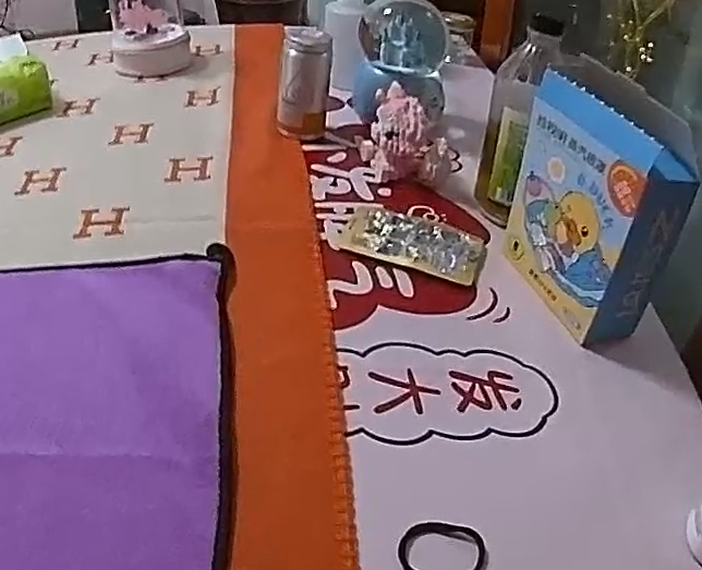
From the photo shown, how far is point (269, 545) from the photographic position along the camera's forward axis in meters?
0.34

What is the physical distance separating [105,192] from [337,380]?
309mm

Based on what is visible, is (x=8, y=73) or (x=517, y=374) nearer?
(x=517, y=374)

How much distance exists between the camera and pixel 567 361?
0.49 metres

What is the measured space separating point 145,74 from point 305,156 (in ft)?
0.97

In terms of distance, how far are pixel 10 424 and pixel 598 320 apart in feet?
1.41

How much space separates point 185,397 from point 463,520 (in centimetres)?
18.9

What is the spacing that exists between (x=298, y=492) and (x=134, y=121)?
0.51 m

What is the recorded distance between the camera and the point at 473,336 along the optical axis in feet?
1.64

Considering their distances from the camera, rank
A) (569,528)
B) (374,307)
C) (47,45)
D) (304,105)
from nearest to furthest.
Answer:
(569,528), (374,307), (304,105), (47,45)

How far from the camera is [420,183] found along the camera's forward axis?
66.1 cm

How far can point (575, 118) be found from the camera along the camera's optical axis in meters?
0.46

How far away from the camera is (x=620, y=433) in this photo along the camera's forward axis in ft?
1.47

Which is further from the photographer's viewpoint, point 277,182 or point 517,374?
point 277,182

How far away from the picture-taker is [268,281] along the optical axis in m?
0.52

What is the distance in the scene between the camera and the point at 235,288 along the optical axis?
0.50 m

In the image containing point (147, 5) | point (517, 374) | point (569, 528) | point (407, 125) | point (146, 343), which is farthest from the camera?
point (147, 5)

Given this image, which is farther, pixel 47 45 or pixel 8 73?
pixel 47 45

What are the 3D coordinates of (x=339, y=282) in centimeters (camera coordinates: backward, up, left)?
(-52.5, 0.2, 0.9)

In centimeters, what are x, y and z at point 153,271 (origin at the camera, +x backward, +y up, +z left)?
(-49.7, 1.2, 15.0)

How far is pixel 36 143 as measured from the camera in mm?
673

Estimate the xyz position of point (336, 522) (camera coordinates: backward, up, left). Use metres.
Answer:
(-0.360, -0.133, 0.005)

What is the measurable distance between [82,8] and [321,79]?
155.8cm
